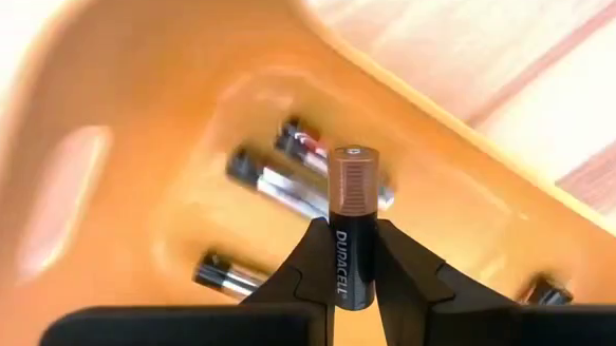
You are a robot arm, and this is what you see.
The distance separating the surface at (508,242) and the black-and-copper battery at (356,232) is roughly 9.3cm.
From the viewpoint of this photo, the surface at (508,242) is 14.4cm away.
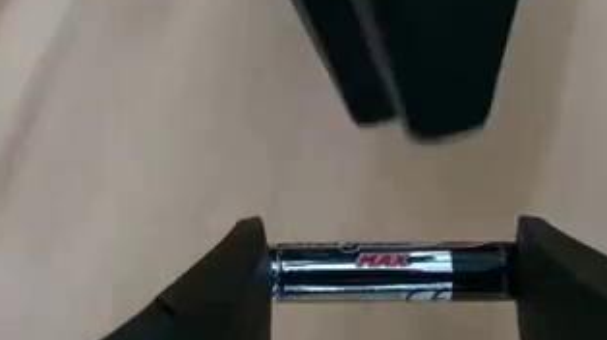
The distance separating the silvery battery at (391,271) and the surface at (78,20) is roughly 19.2cm.
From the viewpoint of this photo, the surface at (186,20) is 22.3cm away.
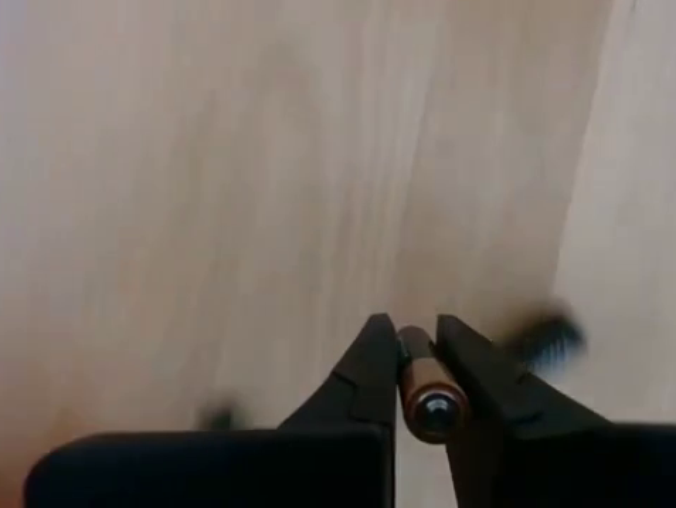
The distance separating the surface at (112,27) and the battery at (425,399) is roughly 13.2cm.
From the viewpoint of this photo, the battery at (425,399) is 7.1cm away.
